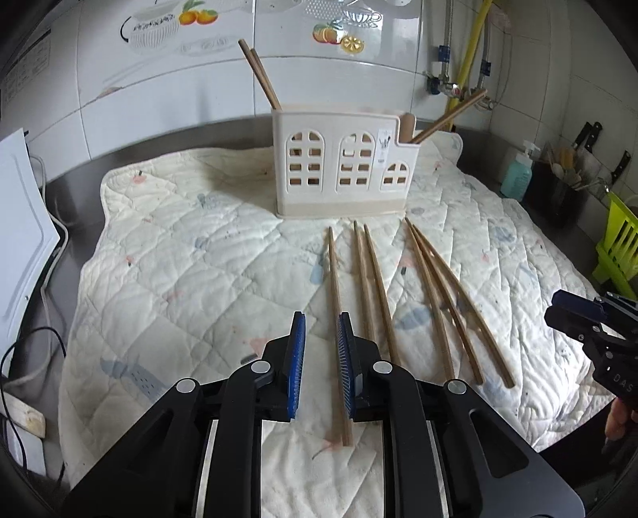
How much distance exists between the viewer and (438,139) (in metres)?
0.473

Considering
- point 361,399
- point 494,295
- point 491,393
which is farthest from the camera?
point 494,295

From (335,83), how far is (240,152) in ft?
0.711

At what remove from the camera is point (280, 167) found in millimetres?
276

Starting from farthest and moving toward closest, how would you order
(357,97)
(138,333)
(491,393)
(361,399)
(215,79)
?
1. (357,97)
2. (215,79)
3. (138,333)
4. (491,393)
5. (361,399)

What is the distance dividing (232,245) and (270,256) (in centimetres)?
5.2

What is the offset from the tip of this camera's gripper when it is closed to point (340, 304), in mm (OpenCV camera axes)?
(17, 8, 90)

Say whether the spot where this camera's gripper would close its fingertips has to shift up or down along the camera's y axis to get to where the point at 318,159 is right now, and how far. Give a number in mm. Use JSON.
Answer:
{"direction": "up", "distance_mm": 149}

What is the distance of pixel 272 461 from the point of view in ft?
0.387

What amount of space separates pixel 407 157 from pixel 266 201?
20.9 cm

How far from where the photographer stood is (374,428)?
0.458ft

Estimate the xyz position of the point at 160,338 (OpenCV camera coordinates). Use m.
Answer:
(-0.144, 0.072, 0.177)

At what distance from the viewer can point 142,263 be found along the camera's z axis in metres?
0.243

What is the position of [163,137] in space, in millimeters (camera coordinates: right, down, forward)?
(-258, -196, 304)

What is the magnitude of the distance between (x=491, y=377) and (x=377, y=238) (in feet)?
0.669

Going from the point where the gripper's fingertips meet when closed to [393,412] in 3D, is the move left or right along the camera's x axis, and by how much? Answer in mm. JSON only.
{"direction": "right", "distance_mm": 20}

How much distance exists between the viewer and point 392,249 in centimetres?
28.3

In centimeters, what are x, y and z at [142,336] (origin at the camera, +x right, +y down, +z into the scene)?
(-16.6, 7.3, 17.4)

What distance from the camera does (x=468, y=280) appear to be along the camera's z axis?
0.249 m

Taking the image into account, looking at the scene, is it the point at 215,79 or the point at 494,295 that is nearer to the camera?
the point at 494,295

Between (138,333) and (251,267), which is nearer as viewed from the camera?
(138,333)

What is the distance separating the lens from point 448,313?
0.216 metres

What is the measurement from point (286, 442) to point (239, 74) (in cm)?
47.2

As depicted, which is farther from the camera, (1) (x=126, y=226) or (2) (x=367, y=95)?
(2) (x=367, y=95)

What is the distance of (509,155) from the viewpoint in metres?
0.492

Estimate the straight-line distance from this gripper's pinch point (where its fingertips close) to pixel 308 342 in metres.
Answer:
0.070

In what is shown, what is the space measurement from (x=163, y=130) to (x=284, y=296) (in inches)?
14.08
